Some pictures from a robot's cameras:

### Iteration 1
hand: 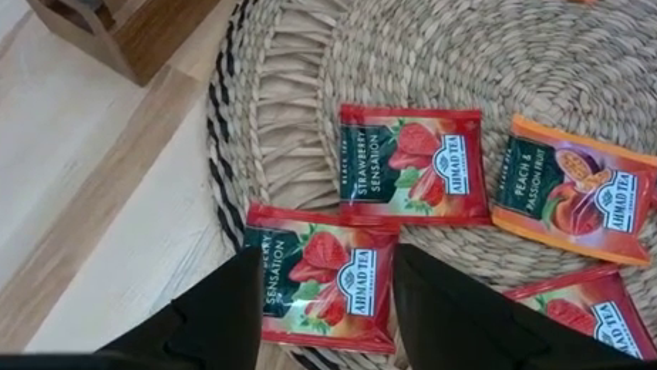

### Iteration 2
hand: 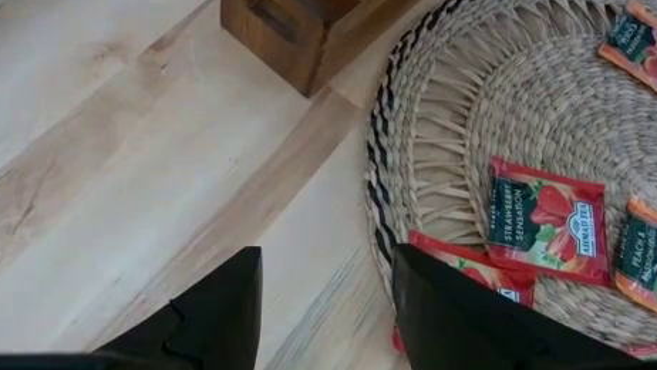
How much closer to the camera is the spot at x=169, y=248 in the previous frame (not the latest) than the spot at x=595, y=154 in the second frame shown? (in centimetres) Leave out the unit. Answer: 8.3
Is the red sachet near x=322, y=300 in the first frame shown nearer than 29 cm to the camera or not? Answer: yep

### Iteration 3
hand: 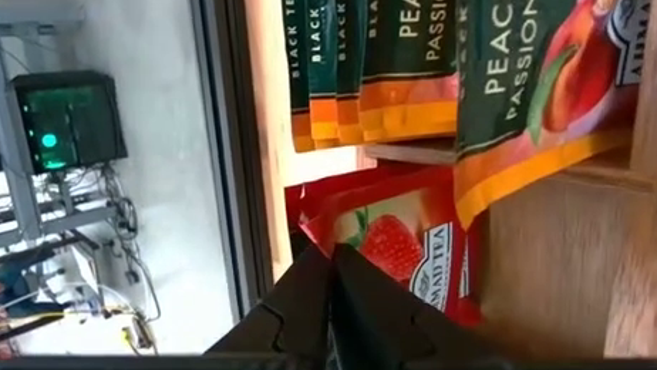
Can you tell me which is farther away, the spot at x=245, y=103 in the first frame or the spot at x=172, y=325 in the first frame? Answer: spot at x=245, y=103 in the first frame
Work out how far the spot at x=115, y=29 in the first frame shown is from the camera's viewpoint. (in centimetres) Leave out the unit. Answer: 21.9

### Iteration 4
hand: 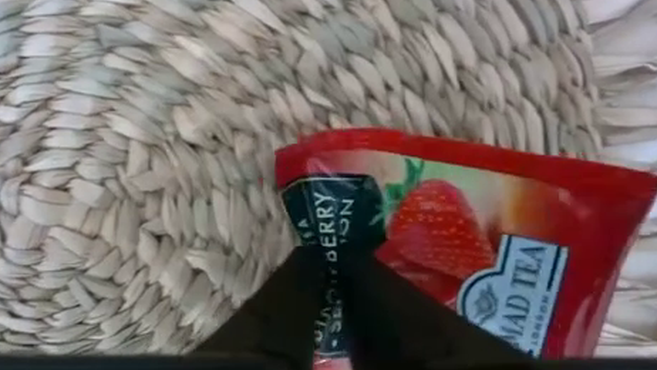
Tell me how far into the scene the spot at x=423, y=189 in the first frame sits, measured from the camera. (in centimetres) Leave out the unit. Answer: 23.9
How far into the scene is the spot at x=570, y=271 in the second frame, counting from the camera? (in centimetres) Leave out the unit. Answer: 27.1
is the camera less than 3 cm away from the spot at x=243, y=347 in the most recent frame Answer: nope
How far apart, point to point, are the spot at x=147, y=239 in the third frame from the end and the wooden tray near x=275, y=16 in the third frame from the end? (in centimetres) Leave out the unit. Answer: 14.0
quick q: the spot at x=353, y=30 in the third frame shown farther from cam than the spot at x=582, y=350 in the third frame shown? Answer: nope
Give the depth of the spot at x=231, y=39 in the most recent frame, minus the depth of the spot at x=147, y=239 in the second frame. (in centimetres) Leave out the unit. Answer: -14.2
